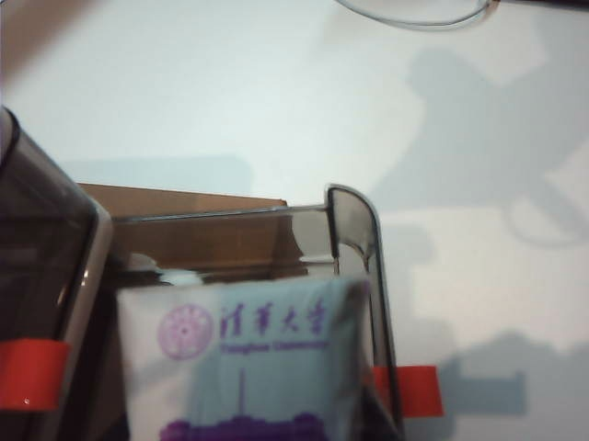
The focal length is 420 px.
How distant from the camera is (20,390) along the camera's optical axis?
0.339ft

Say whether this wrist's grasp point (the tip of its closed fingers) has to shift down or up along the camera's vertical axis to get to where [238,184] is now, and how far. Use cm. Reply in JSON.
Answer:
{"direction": "up", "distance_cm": 6.7}

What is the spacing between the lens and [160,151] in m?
0.348

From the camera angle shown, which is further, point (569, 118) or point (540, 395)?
point (569, 118)

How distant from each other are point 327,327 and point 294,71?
33.4 cm

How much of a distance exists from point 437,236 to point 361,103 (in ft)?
0.439

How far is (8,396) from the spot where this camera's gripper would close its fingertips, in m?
0.063

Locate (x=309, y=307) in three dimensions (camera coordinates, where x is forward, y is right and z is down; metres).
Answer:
(0.081, 0.001, 0.017)

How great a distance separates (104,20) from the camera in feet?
1.477

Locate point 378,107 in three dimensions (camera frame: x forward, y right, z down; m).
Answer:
(0.339, 0.062, -0.092)

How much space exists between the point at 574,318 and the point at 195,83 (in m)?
0.344

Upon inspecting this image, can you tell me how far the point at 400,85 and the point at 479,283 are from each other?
0.584 feet

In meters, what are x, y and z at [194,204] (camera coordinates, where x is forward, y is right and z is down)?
(0.207, -0.053, -0.009)

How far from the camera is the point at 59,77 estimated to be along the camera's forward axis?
41.1 centimetres

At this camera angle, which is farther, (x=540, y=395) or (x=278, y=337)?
(x=540, y=395)

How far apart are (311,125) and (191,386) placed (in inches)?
11.30

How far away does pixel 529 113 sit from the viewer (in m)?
0.315

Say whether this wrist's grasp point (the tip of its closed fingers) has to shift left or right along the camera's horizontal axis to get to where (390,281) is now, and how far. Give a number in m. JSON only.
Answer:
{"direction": "right", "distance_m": 0.065}

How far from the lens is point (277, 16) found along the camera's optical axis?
1.365 ft

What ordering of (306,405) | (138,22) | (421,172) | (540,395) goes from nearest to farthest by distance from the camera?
(306,405) < (540,395) < (421,172) < (138,22)

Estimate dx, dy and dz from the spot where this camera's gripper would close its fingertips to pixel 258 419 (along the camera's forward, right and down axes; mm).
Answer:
(-20, 1, -2)

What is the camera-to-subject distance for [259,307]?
0.081 m

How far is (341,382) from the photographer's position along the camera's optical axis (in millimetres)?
77

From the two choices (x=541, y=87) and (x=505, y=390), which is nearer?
(x=505, y=390)

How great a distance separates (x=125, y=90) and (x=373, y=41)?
23.2 centimetres

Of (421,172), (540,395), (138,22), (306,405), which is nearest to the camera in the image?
(306,405)

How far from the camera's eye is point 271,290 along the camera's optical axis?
8.2 cm
